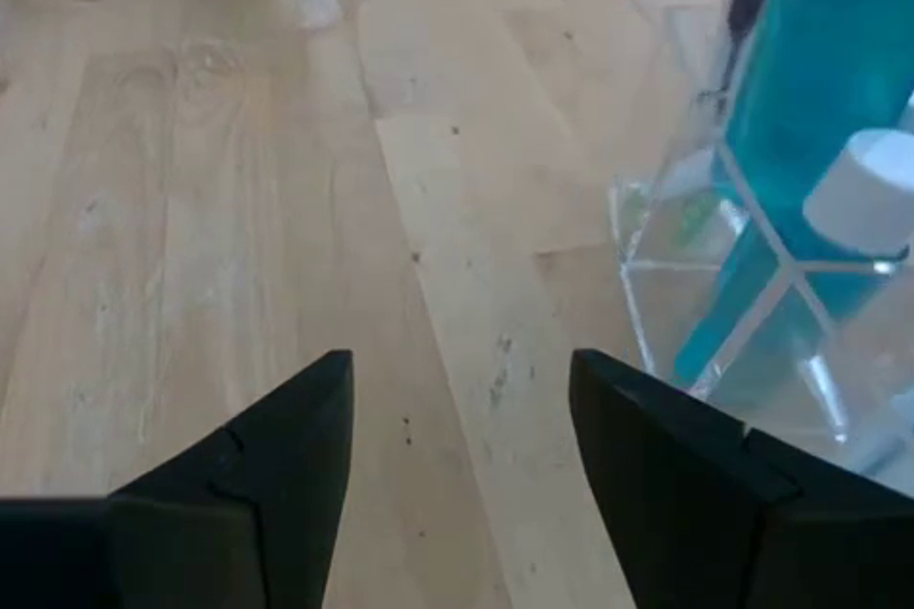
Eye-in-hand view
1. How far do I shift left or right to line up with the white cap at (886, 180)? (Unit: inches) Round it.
Right by 4 in
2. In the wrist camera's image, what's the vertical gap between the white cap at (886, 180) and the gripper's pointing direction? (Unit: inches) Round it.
Up by 1 in
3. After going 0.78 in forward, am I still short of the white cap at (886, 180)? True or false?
True
